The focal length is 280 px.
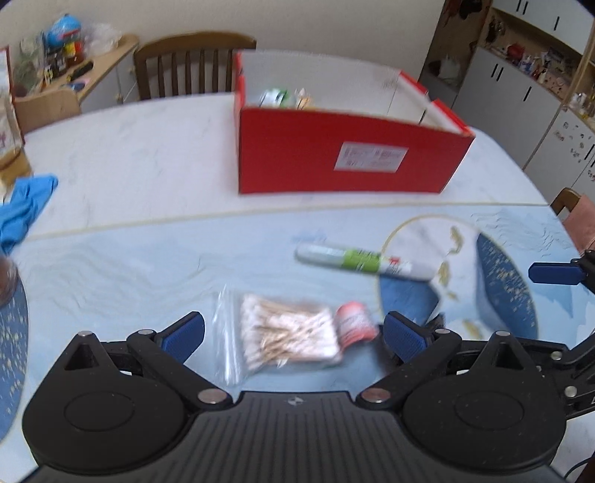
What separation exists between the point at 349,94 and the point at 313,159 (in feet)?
0.781

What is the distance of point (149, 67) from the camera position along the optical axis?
779 millimetres

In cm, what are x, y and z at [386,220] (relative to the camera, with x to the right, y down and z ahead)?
(10.8, -3.2, 31.3)

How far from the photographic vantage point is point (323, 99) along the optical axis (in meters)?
0.423

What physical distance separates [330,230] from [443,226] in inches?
6.28

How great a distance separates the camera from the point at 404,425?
48mm

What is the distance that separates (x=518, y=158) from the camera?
5.281ft

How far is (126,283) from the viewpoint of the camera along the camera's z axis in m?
0.222

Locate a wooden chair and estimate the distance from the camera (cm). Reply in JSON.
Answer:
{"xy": [196, 41], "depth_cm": 75.8}

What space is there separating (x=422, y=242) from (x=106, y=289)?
13.34 inches

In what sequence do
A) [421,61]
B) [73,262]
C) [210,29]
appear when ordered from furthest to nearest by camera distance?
[421,61]
[210,29]
[73,262]

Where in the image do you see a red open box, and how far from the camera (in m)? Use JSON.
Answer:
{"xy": [345, 164], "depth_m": 0.288}

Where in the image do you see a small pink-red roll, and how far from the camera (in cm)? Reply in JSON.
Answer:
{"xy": [353, 324], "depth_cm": 18.7}

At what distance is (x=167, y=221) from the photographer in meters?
0.270

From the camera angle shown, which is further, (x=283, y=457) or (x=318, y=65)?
(x=318, y=65)

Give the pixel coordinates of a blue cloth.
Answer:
[25,208]

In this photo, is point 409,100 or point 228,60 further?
point 228,60

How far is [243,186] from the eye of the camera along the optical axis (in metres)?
0.292

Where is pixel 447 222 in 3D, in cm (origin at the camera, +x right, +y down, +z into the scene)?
(20.3, -3.4, 33.1)

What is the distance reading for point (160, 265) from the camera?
0.239 metres

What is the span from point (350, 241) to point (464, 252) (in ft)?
0.516
